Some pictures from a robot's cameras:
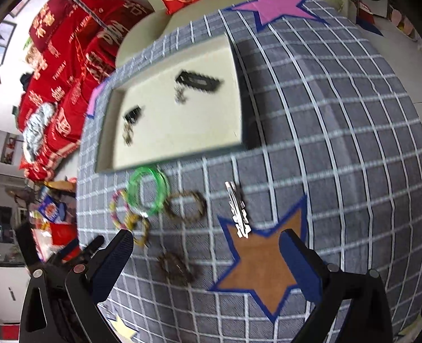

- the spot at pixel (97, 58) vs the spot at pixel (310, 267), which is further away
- The spot at pixel (97, 58).
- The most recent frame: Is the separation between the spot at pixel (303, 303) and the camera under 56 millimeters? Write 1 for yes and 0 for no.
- 0
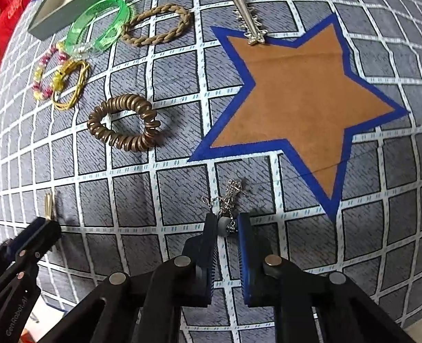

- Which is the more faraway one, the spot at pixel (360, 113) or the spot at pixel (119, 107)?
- The spot at pixel (119, 107).
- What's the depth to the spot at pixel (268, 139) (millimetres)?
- 126 millimeters.
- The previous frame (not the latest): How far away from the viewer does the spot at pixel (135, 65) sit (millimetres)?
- 373 millimeters.
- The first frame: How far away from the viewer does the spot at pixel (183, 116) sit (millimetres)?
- 254 millimeters.
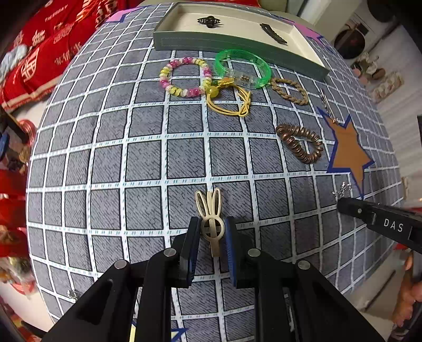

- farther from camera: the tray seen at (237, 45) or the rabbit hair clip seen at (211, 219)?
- The tray.
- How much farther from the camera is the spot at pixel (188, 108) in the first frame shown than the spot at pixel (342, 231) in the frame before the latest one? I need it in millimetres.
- 137 millimeters.
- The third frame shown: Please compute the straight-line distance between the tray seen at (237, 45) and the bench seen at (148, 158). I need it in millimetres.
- 197 millimeters.
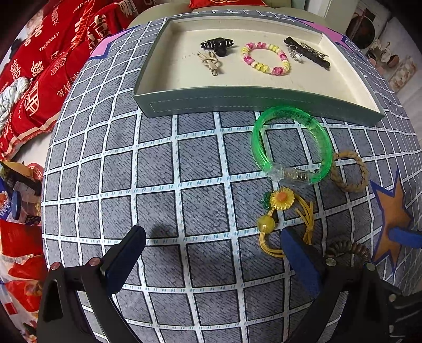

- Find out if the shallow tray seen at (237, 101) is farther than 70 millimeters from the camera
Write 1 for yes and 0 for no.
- 1
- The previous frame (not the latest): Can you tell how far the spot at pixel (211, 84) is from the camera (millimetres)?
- 163 millimeters.
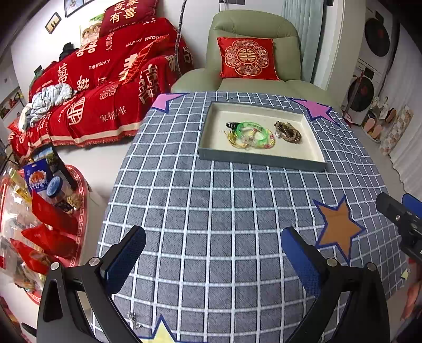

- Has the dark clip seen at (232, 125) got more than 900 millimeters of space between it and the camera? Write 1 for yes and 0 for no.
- 0
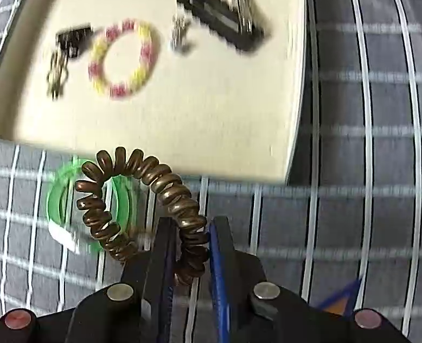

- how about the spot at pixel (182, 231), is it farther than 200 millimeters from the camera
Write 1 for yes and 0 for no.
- 0
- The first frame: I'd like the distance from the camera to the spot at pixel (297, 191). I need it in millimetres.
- 173 millimeters.
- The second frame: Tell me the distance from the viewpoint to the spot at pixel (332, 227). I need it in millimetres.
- 117 millimeters.
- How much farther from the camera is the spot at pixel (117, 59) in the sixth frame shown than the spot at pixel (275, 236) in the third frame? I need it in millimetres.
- 136 millimeters.
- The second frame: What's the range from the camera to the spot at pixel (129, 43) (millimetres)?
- 142 millimeters.
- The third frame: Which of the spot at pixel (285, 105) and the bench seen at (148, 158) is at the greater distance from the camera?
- The spot at pixel (285, 105).
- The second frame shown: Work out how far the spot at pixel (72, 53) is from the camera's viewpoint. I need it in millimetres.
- 147 millimeters.
